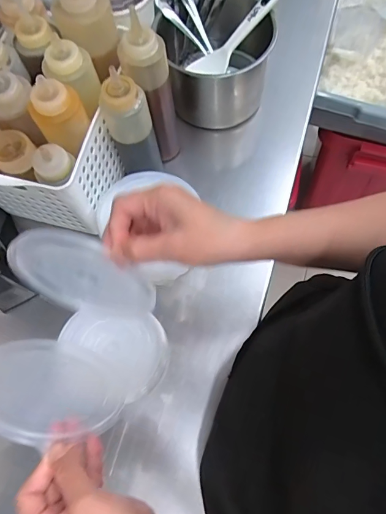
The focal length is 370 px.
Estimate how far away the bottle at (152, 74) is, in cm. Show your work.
Edges: (132, 5), (164, 162)
Actual span ≈ 21.7 cm
Span in the image = √((164 − 132)² + (162 − 5)²) = 160 px
Distance from the camera = focal length × actual span ÷ span in the image = 370 × 21.7 ÷ 160 = 50.2 cm
